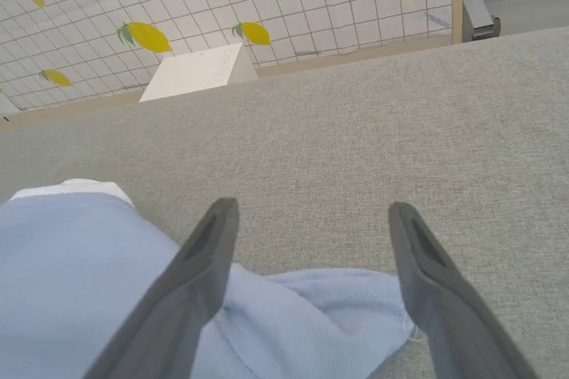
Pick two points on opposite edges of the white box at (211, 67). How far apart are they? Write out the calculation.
Physical size ≈ 22.0 cm
Opposite edges: (151, 79), (250, 60)
Apparent size = sqrt((250 - 151)^2 + (79 - 60)^2) = 101 px
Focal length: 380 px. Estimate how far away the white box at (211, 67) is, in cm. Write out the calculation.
Distance = focal length * physical size / apparent size = 380 * 22.0 / 101 = 82.8 cm
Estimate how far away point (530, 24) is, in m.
0.749
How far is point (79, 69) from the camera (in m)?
0.926
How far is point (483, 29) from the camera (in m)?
0.726
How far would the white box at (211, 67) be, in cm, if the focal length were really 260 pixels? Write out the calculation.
Distance = focal length * physical size / apparent size = 260 * 22.0 / 101 = 56.6 cm
